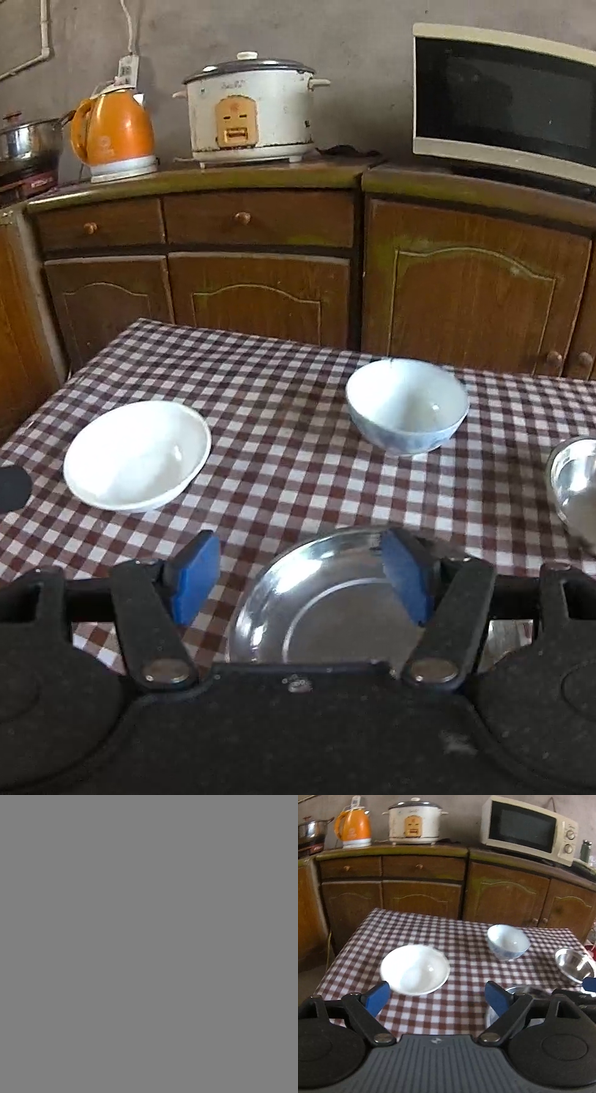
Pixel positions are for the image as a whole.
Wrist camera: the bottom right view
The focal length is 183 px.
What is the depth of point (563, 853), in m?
0.64
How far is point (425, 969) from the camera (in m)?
0.44
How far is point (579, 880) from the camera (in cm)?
63.0
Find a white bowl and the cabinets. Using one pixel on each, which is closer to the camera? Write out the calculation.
White bowl: at (415, 970), depth ≈ 44.1 cm
Cabinets: at (424, 891), depth ≈ 79.1 cm
Comparison: 44.1 < 79.1
Closer: white bowl
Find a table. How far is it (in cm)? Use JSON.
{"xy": [414, 927], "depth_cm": 62.2}
